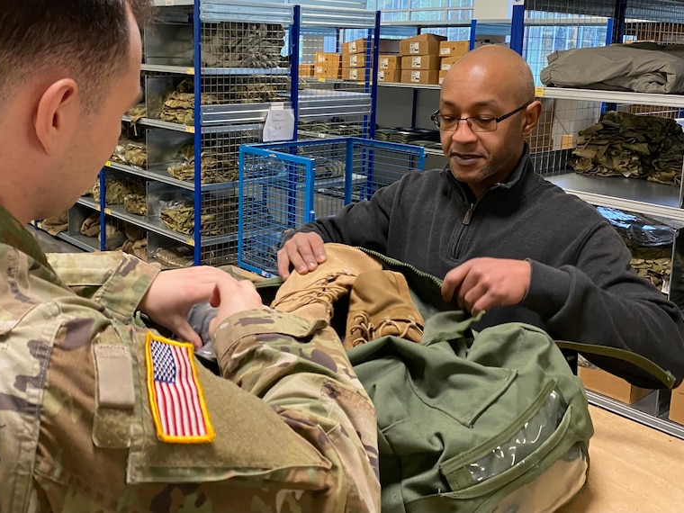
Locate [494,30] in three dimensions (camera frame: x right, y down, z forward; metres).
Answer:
(1.36, -2.02, 6.19)

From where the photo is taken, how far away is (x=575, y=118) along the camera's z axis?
3919mm

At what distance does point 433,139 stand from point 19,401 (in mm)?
5938

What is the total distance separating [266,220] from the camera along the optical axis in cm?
423

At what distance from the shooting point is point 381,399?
35.5 inches

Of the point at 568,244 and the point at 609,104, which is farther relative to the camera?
the point at 609,104

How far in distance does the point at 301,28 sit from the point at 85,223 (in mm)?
2663

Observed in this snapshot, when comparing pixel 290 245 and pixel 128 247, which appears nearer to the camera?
pixel 290 245

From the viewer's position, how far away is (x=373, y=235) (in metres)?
2.28

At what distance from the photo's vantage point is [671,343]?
1592 millimetres

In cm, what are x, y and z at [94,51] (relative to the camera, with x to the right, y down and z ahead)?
(-24, -20, 66)

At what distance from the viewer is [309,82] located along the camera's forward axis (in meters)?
5.54

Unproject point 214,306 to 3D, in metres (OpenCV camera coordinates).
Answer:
(-0.19, 0.08, 1.05)

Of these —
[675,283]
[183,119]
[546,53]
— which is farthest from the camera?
[183,119]

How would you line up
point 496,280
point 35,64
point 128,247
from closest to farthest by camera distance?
point 35,64 → point 496,280 → point 128,247

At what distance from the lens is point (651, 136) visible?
3.66 m

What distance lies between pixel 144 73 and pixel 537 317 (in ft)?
13.9

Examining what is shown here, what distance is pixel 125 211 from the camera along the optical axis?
5522 millimetres

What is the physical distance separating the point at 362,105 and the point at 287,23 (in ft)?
2.97

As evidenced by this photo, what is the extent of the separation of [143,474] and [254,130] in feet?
14.0

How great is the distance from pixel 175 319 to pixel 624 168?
3236 mm

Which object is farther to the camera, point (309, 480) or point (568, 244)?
point (568, 244)

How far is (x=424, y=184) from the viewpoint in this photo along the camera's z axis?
2198mm
